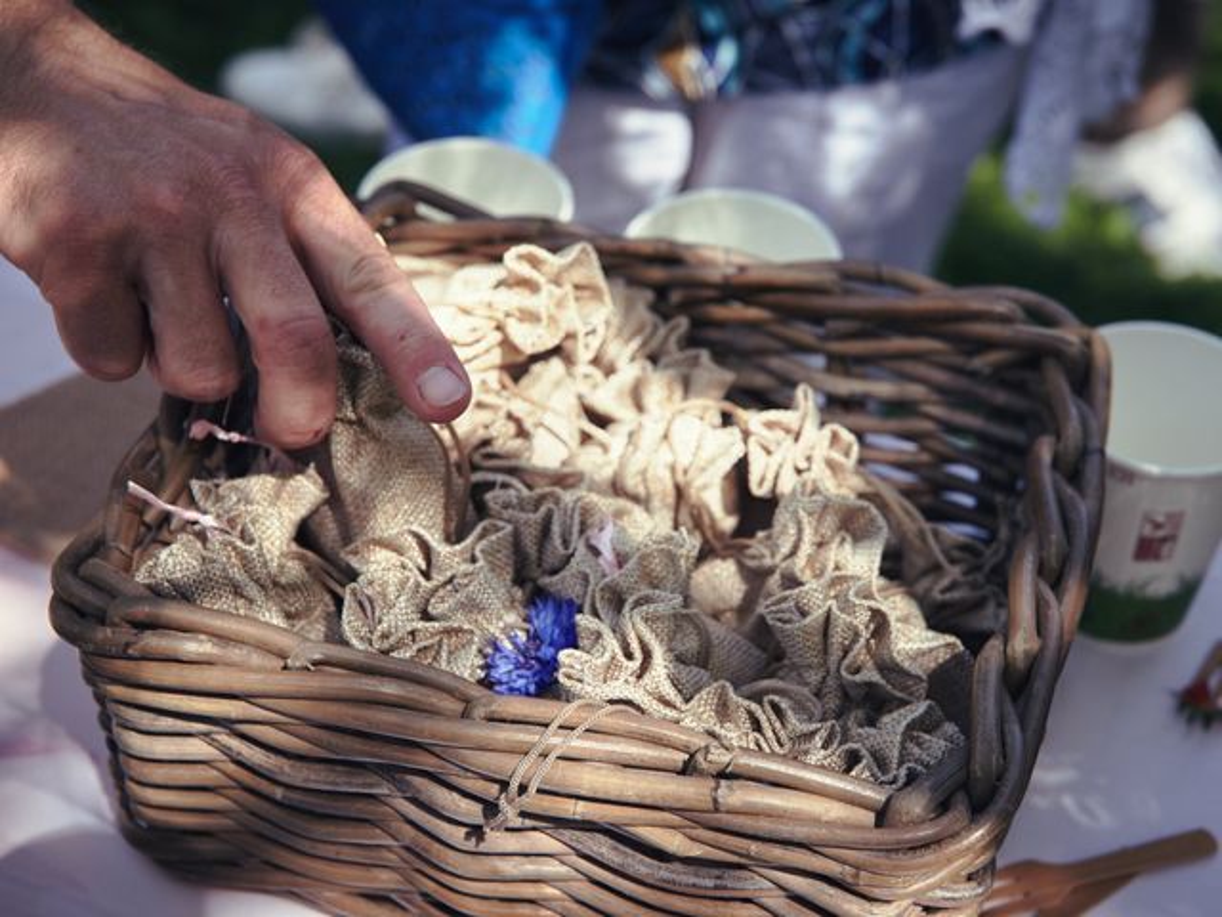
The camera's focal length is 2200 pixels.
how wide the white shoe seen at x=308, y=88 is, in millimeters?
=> 87 mm
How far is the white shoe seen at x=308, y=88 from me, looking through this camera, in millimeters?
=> 1804 mm
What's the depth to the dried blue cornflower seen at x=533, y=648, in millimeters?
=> 721 mm
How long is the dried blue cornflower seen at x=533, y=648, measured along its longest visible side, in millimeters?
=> 38 mm
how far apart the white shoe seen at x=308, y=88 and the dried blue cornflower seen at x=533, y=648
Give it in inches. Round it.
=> 46 in
